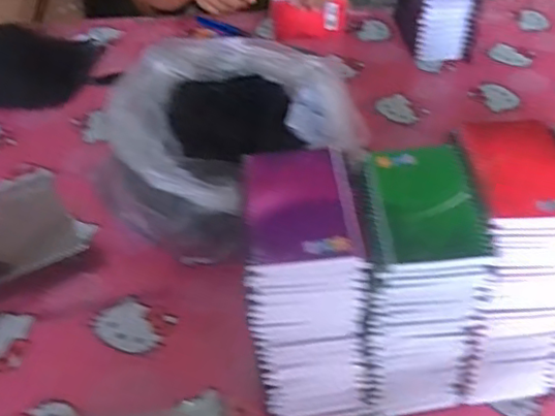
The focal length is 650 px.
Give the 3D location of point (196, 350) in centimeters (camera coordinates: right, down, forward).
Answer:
(-8.9, 16.0, 74.1)

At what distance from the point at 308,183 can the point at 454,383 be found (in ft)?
0.857

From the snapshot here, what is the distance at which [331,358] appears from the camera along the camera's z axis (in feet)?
1.889

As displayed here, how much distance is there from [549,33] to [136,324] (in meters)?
0.972

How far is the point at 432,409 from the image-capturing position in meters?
0.665

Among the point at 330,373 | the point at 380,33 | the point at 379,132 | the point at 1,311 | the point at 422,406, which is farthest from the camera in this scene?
the point at 380,33

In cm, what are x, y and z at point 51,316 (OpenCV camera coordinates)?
(-25.7, 12.5, 77.3)

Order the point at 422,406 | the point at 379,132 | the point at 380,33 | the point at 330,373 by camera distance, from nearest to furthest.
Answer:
1. the point at 330,373
2. the point at 422,406
3. the point at 379,132
4. the point at 380,33

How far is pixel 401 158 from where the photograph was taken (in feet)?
1.836

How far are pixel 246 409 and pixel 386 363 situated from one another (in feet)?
0.565

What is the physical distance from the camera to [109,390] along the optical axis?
70.6cm

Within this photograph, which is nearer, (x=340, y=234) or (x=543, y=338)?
(x=340, y=234)

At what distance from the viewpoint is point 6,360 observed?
0.739 m

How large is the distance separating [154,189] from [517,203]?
0.405m

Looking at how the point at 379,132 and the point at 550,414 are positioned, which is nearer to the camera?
the point at 550,414

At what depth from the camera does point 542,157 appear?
545mm

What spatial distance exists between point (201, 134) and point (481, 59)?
62.9cm

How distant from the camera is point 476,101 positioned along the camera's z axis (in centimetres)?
106.5

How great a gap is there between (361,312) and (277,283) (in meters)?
0.079

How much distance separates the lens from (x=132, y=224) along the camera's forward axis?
2.669 ft

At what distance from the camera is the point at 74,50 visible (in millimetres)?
1219

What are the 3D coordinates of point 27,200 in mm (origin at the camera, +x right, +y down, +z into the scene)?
(-343, -10, 939)

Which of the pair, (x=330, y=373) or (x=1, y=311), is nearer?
(x=330, y=373)
